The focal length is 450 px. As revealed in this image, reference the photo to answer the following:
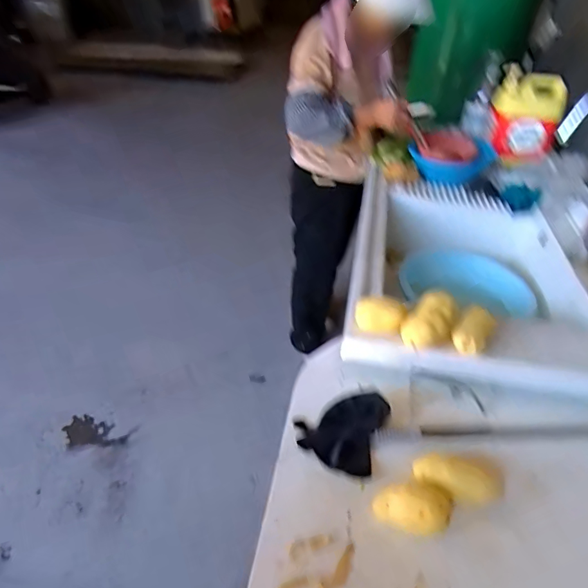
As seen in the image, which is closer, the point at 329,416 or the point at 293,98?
the point at 329,416

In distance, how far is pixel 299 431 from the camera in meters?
0.714

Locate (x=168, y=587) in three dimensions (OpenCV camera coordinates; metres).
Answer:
(-0.368, 0.859, 1.297)

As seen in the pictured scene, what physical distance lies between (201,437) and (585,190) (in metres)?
1.517

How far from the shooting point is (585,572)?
0.573 metres

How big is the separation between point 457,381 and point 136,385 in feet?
4.589

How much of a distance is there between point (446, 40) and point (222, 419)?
5.719 feet

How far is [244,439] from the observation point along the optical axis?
5.763 ft

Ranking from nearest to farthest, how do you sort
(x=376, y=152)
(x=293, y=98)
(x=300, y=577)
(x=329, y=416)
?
(x=300, y=577), (x=329, y=416), (x=293, y=98), (x=376, y=152)

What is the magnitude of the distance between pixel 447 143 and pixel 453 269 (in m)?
0.400

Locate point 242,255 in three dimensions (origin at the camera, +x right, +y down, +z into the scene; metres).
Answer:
(-0.225, -0.171, 1.977)

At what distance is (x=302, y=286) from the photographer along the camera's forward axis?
190.3cm

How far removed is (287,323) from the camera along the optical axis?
1.962m

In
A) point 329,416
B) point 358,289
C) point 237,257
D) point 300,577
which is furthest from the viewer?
point 237,257

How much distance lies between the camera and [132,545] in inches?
54.49

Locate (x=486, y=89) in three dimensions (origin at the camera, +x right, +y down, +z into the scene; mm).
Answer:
(675, -719, 1566)

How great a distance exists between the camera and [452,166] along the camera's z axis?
53.87 inches

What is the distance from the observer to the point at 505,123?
56.69 inches

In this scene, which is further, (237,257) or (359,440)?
(237,257)

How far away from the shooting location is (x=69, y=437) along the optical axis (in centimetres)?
162.1

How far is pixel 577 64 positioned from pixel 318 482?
1669 millimetres

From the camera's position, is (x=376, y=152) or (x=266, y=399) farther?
(x=266, y=399)

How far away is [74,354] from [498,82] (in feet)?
6.327
